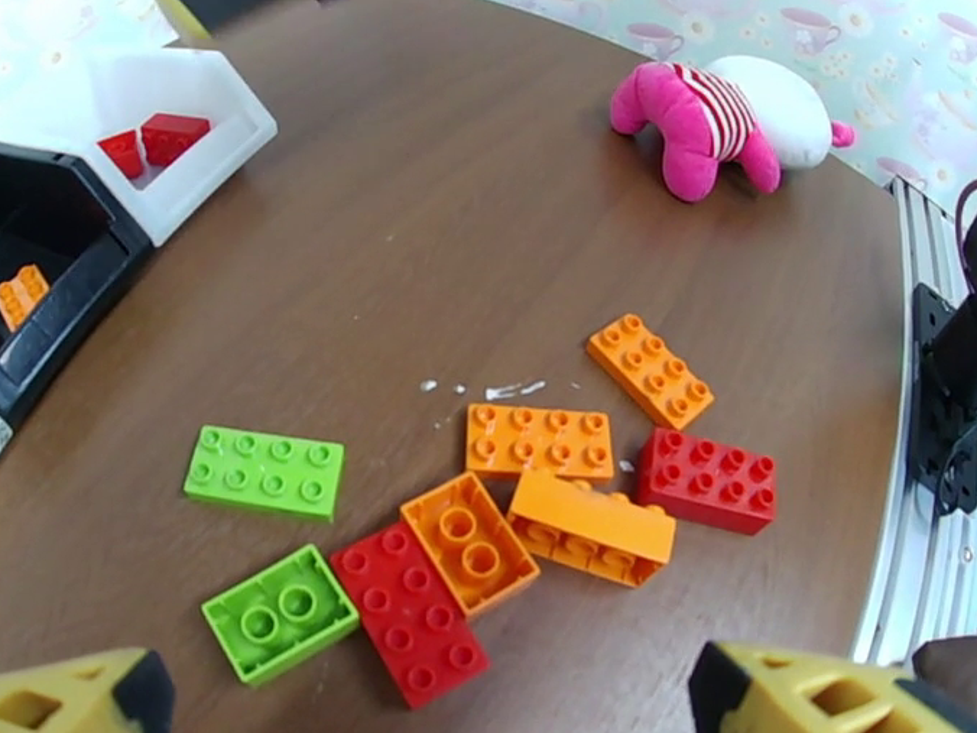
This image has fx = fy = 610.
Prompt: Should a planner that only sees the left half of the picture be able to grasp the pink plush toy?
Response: no

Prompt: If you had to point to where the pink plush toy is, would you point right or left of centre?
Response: right

